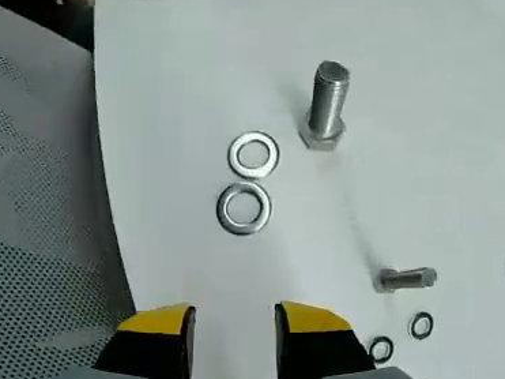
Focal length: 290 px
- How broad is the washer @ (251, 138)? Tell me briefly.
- Somewhere near 3.5 centimetres.
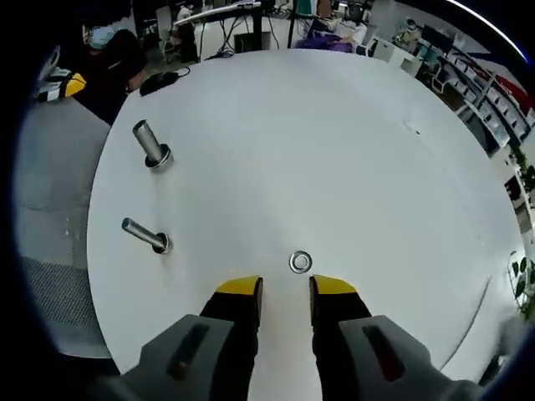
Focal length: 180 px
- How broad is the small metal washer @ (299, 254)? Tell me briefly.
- Somewhere near 2.0 centimetres.
